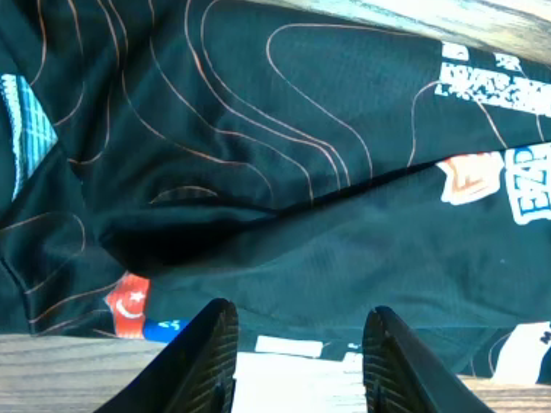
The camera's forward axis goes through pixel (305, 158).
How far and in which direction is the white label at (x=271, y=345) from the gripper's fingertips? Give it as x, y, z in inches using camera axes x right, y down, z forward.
(-0.6, 2.2, 5.0)
